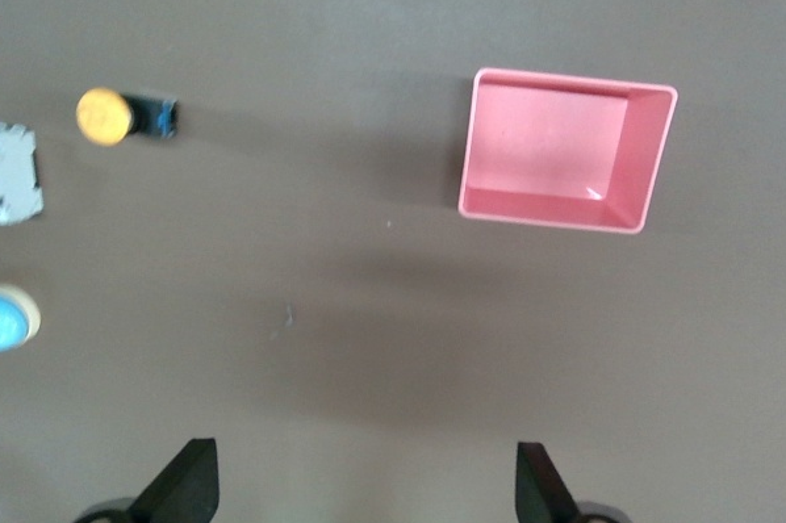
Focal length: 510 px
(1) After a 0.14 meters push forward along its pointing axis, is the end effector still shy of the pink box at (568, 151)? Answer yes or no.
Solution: Yes.
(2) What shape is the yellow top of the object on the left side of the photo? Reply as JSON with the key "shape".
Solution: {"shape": "round"}
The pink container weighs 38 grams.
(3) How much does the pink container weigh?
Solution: 38 grams
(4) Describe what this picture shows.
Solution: A view down onto a plain grey-brown surface shows an open pink box, a round yellow-topped item attached to a small blue part, a partly visible pale blue item and a partly visible round blue-and-white item, with two black gripper fingers at the bottom edge.
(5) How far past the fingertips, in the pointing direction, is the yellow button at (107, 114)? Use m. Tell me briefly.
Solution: Around 0.228 meters to go.
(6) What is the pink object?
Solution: It is an empty, open-topped pink plastic box.
